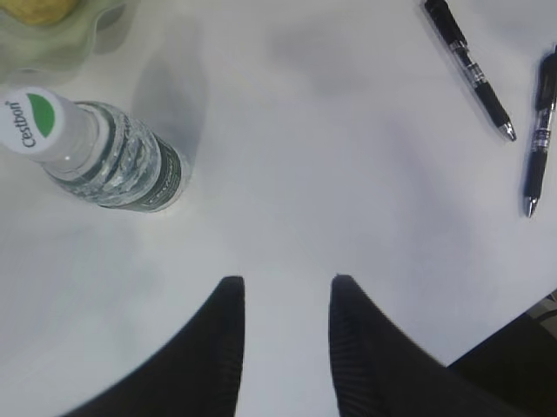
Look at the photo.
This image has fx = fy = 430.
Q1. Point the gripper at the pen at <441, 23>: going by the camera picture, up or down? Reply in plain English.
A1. Shift up, then it points at the pen at <441, 23>.

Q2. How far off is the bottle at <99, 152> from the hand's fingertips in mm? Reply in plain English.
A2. About 158 millimetres.

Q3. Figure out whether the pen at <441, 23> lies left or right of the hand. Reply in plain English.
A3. Right, I think.

